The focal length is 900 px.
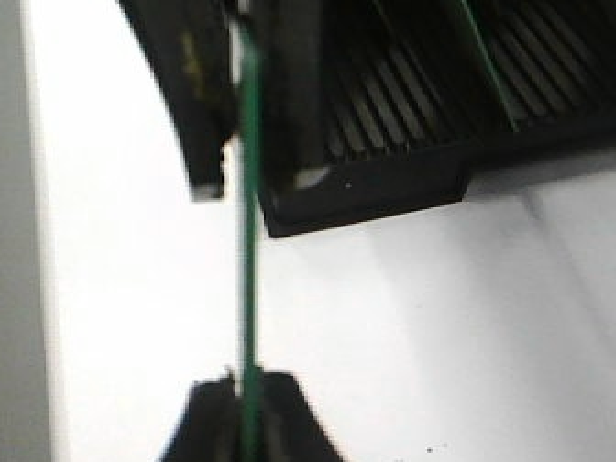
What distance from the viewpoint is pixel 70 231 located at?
42.5cm

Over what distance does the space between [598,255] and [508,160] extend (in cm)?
5.8

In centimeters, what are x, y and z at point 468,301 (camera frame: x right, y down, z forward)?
(6.8, 3.0, 39.8)

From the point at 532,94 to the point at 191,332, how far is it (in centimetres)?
19.3

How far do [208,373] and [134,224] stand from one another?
0.090 m

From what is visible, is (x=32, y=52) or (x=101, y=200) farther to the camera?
(x=32, y=52)

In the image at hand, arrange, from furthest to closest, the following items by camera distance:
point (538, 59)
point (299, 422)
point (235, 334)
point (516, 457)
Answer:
point (538, 59), point (235, 334), point (516, 457), point (299, 422)

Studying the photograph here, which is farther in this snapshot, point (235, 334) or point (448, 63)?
point (448, 63)

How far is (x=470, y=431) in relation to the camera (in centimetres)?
36.0

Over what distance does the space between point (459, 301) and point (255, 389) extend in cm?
29.9

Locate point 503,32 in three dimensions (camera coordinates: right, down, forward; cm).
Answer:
(9.8, -10.1, 46.4)

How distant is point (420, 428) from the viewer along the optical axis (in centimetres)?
36.1

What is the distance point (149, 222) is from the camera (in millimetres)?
428

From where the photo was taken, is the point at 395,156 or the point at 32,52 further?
the point at 32,52

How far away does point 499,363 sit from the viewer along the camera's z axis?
0.378 m

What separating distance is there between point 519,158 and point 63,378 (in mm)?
230

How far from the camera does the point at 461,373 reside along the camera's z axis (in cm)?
37.6

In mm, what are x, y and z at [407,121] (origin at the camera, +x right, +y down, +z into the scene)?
(46, -50, 419)

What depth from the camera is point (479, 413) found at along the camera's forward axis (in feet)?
1.197

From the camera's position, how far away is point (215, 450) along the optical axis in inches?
3.66

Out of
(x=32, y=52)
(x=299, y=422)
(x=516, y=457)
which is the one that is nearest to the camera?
(x=299, y=422)

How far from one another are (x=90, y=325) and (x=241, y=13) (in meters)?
0.280

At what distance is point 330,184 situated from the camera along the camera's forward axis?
0.409 metres
